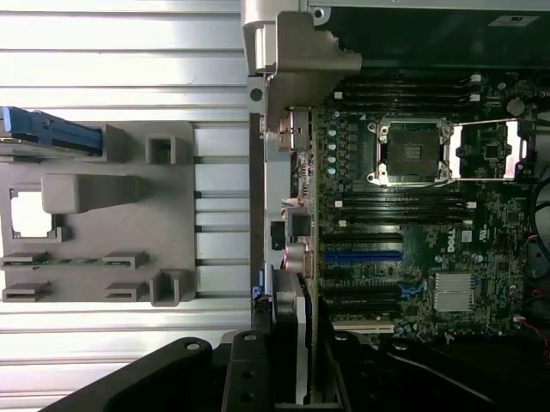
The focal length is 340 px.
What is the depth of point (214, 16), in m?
0.37
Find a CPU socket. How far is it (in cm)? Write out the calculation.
Pixel: (411, 145)
Edges: (376, 151), (449, 152)
Size in pixels = sqrt((449 - 376)**2 + (152 - 151)**2) = 73 px
Physical size ~ 8.1 cm
Depth = focal length * physical size / size in pixels = 340 * 8.1 / 73 = 37.7 cm
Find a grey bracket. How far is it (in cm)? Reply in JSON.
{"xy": [173, 287], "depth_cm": 38.0}
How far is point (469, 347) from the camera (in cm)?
37.7
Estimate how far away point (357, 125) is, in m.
0.36
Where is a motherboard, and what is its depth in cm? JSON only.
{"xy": [415, 179], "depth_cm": 37.6}
